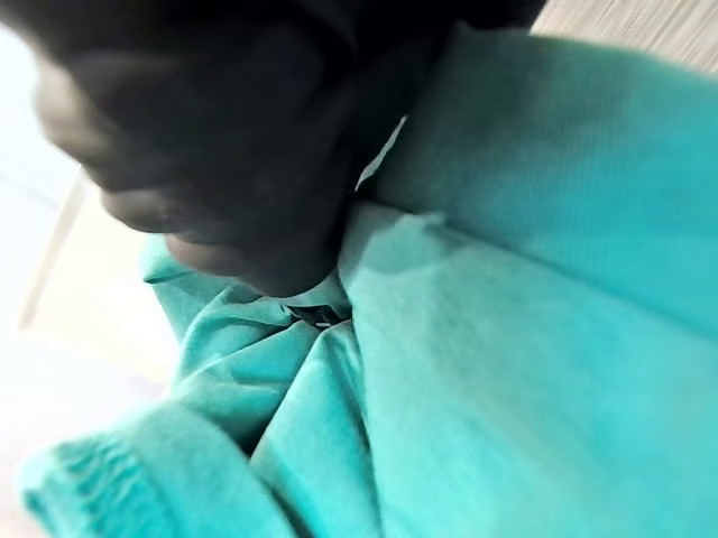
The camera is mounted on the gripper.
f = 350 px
Prompt: Say whether the spot at pixel <71, 511> is located less than 20 cm from the camera that shot this.
Response: yes

Prompt: Could you check if the spot at pixel <316, 83> is closer to the camera than 10 cm?
Response: yes

Prompt: I'd like the distance from the camera to the spot at pixel <552, 447>. Roughly is fine.
Response: The depth is 7 cm.

